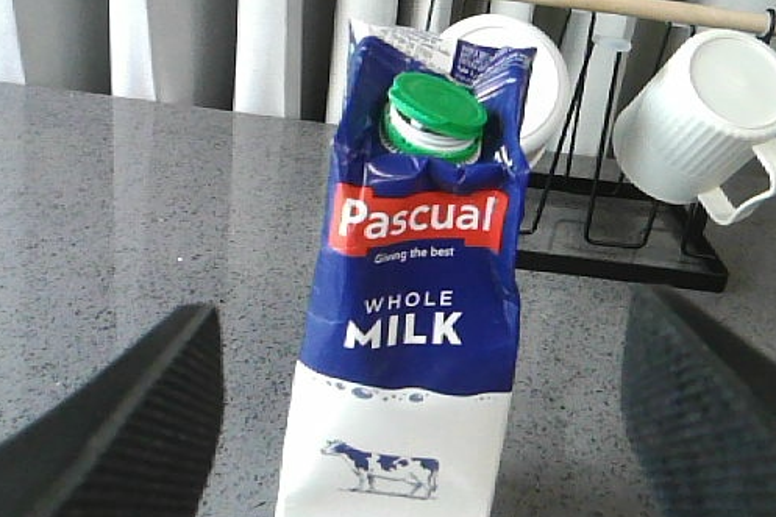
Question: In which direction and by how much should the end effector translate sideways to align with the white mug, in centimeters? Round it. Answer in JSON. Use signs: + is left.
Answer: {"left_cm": -16}

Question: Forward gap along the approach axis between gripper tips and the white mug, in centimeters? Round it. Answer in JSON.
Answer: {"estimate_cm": 32}

